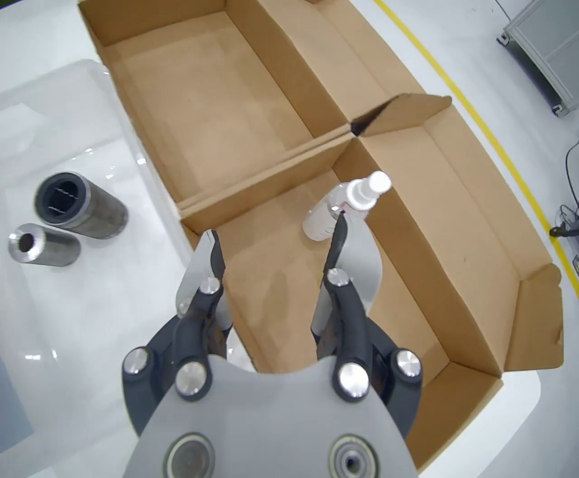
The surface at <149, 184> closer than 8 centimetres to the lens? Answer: no
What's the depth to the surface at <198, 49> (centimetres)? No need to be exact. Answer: Depth: 32 centimetres.
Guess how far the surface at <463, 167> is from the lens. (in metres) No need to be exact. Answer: Close to 0.35 metres.
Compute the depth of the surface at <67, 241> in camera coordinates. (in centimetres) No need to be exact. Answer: That's 22 centimetres.
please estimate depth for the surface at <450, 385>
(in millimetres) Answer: Close to 247 millimetres.
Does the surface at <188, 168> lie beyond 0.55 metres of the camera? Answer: no
